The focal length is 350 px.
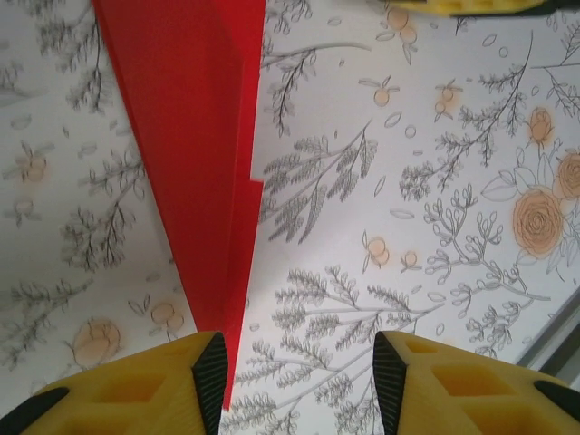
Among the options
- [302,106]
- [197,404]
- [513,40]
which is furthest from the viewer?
[513,40]

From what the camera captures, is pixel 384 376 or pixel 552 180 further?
pixel 552 180

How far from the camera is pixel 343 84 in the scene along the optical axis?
0.167 meters

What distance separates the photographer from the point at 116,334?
0.137 meters

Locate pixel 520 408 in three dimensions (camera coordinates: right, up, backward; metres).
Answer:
(0.037, -0.031, -0.056)

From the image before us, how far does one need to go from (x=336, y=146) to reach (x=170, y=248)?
0.285 feet

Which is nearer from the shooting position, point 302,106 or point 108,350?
point 108,350

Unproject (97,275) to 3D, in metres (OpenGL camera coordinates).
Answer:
(-0.076, -0.022, -0.135)

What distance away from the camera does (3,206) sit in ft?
0.414

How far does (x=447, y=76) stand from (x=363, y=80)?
0.050m

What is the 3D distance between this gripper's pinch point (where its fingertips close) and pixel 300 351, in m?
0.071

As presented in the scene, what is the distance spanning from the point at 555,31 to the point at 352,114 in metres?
0.148

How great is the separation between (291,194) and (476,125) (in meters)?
0.113

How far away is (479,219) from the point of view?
191mm

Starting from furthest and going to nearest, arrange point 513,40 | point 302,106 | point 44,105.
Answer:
point 513,40 > point 302,106 > point 44,105

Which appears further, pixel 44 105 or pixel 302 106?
pixel 302 106

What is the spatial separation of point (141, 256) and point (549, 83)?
242 millimetres

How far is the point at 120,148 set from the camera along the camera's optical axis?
138 millimetres

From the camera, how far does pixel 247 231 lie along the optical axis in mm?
153

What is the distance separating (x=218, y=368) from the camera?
0.282ft

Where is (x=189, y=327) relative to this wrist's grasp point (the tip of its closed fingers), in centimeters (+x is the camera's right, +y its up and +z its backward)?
(-4.5, -1.1, -5.2)

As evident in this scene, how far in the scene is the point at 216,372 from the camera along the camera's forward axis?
0.083 metres

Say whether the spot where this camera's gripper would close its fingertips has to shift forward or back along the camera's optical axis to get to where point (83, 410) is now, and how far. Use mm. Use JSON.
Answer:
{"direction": "back", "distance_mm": 37}

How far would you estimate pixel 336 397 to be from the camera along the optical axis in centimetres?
16.5

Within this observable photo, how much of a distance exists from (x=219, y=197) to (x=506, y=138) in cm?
16.2

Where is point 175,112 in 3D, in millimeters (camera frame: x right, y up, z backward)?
(-48, 43, -144)

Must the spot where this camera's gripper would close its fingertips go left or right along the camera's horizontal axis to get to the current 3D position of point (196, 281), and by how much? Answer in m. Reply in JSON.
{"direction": "left", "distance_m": 0.042}
